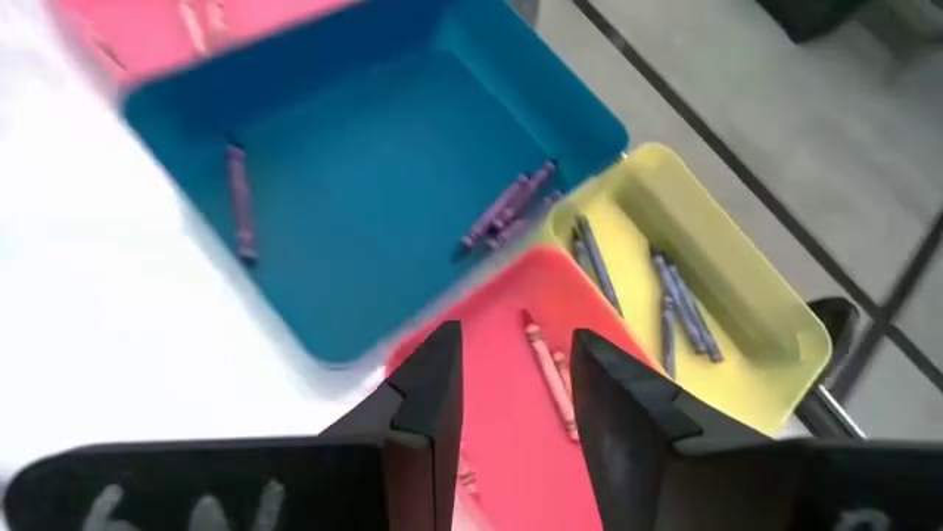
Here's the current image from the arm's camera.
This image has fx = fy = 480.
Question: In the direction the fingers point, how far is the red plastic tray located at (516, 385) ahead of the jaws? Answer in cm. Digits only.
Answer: 15.9

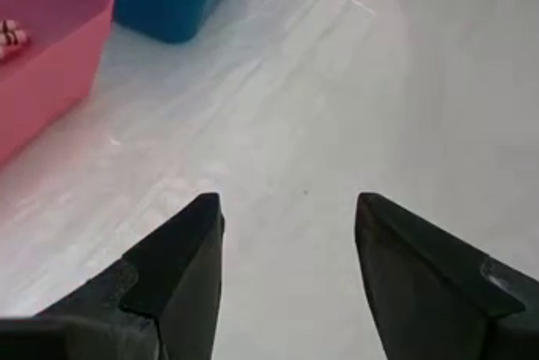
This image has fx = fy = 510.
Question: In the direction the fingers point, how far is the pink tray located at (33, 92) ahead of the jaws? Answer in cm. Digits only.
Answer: 14.0

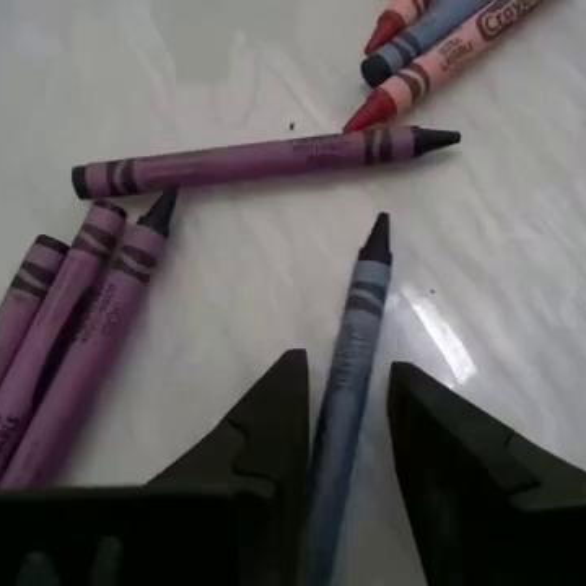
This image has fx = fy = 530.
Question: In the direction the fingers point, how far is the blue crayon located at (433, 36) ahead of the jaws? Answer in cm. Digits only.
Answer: 3.9

